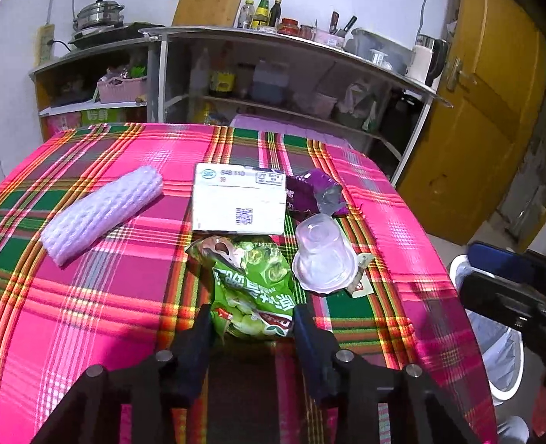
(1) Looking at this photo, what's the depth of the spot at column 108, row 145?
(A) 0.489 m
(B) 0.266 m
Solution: (B) 0.266 m
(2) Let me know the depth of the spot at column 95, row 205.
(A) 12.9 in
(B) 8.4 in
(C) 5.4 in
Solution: (C) 5.4 in
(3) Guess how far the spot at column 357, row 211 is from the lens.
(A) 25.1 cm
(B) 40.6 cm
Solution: (A) 25.1 cm
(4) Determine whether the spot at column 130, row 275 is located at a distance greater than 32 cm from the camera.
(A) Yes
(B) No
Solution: (B) No
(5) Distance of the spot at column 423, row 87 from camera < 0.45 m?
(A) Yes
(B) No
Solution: (B) No
